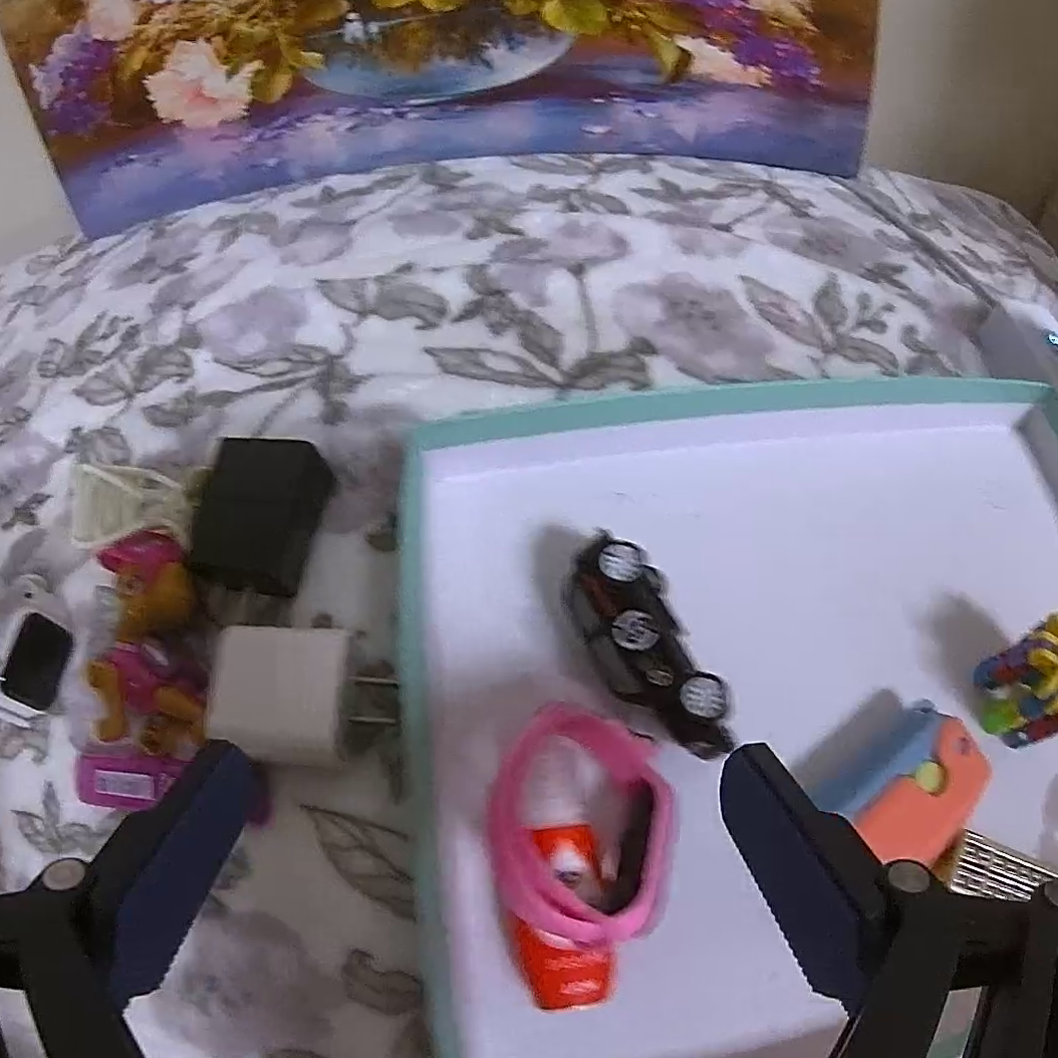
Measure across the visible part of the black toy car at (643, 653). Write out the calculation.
True span ≈ 2.4 cm
Opposite edges: (603, 678), (680, 632)
Span in pixels = √((680 − 603)² + (678 − 632)²) = 90 px
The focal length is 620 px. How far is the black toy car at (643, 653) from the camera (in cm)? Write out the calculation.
Distance from the camera = focal length × true span / span in pixels = 620 × 2.4 / 90 = 16.5 cm
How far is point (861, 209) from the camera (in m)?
0.28
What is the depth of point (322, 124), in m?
0.32
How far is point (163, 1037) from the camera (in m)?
0.15
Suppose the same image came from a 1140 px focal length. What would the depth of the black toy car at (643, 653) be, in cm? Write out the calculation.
Distance from the camera = focal length × true span / span in pixels = 1140 × 2.4 / 90 = 30.4 cm
